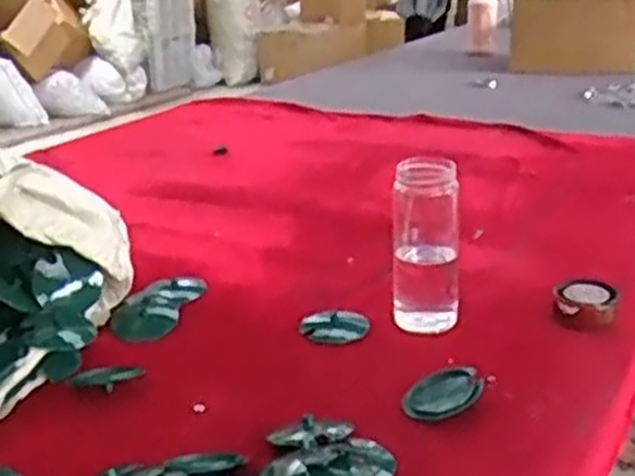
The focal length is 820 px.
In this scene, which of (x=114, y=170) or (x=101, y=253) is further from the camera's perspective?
(x=114, y=170)

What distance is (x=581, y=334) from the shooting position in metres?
0.88

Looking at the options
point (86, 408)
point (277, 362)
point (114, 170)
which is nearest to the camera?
point (86, 408)

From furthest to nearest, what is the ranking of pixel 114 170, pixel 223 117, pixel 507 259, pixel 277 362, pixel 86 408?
1. pixel 223 117
2. pixel 114 170
3. pixel 507 259
4. pixel 277 362
5. pixel 86 408

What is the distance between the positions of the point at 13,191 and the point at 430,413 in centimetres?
48.1

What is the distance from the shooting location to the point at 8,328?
0.87 meters

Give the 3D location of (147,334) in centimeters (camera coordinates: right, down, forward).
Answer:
(-19.4, 11.0, 93.4)

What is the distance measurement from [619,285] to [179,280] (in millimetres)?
535

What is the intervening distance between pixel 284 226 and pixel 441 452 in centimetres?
60.6

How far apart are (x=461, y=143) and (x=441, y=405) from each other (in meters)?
0.92

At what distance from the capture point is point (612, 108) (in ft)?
6.95

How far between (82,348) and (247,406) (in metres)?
0.21

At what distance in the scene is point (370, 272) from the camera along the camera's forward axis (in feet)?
3.32

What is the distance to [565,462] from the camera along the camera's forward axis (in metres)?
0.77

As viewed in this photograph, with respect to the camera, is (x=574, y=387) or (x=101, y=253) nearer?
(x=574, y=387)

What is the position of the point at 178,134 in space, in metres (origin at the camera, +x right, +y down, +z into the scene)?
(-0.296, -0.222, 1.750)

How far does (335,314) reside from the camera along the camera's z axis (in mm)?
943

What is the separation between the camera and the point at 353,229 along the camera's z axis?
118.0cm

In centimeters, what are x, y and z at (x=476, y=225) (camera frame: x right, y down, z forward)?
(23.5, -1.8, 122.2)

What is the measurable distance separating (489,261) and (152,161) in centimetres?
84.5

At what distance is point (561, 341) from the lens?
2.828 feet

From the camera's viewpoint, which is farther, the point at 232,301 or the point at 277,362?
the point at 232,301

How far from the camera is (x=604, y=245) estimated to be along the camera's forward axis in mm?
963
